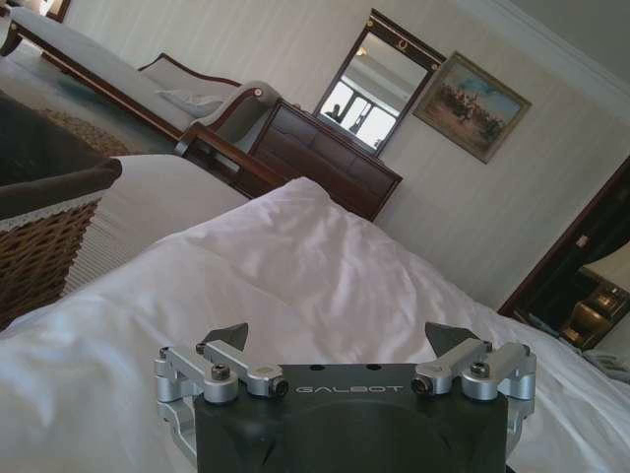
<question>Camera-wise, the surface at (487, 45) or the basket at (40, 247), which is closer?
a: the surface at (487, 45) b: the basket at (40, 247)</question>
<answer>b</answer>
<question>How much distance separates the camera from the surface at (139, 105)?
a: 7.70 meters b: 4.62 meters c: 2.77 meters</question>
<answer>c</answer>
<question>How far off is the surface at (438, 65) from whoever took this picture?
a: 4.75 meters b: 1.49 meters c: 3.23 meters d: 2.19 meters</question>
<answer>c</answer>
